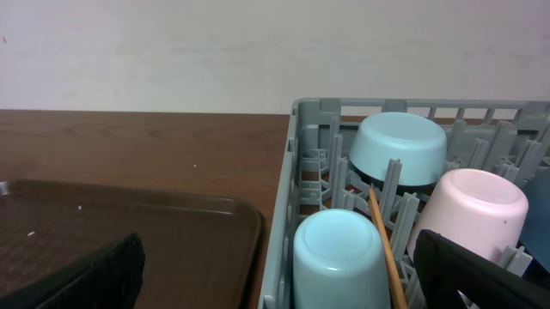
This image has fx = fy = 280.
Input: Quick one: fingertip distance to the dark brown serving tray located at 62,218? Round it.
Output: Distance is 37cm.
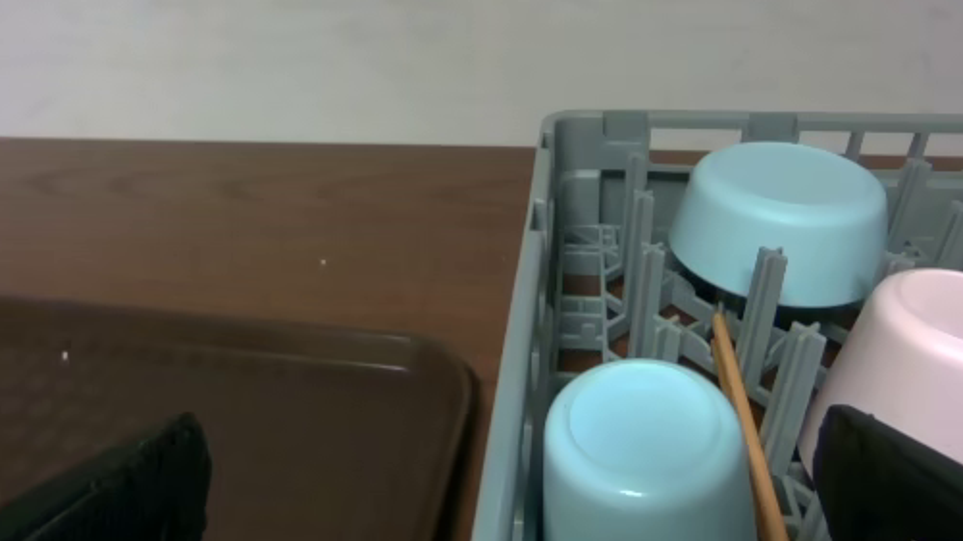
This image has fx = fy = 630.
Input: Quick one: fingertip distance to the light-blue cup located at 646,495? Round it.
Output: Distance is 8cm.
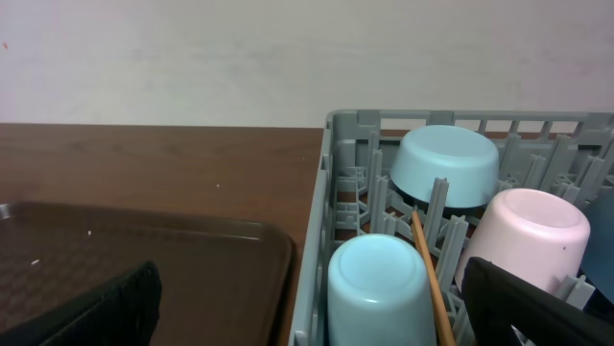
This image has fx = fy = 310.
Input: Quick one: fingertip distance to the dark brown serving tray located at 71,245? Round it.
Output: Distance is 37cm.
